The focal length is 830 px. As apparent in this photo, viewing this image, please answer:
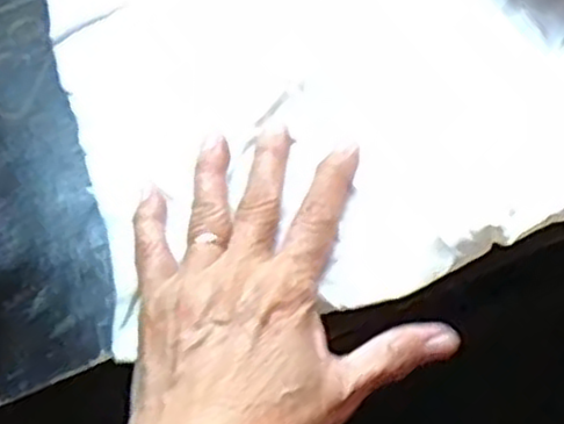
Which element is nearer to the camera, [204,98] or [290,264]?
[290,264]

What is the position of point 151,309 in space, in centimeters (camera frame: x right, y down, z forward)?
(-5.2, 4.0, 35.3)

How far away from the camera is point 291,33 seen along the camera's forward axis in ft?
1.423

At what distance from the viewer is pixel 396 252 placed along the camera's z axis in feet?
1.226

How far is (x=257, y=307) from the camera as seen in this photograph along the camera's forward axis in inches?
13.22

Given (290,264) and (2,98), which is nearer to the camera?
(290,264)

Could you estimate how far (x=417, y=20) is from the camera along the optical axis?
0.424 m

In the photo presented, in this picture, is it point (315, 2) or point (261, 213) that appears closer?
point (261, 213)

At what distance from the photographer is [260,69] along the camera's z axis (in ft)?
1.411

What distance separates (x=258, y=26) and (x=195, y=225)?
126mm

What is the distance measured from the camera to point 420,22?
0.423m

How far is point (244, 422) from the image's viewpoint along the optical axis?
31.0 cm

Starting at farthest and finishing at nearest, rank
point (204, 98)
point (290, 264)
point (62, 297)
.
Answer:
point (204, 98)
point (62, 297)
point (290, 264)

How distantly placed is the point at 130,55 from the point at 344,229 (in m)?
0.152

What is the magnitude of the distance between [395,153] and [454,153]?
28 mm

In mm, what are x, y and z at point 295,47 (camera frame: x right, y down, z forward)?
(7, -84, 428)

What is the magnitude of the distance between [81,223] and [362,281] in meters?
0.135

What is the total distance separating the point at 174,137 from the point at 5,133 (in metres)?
0.083

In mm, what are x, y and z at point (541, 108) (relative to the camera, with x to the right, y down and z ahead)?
(123, -50, 385)

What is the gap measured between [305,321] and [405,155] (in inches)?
4.02

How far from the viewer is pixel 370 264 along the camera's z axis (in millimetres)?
372

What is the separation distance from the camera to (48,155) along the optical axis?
1.392 ft

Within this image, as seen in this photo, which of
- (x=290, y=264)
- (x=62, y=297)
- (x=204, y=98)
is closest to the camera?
(x=290, y=264)
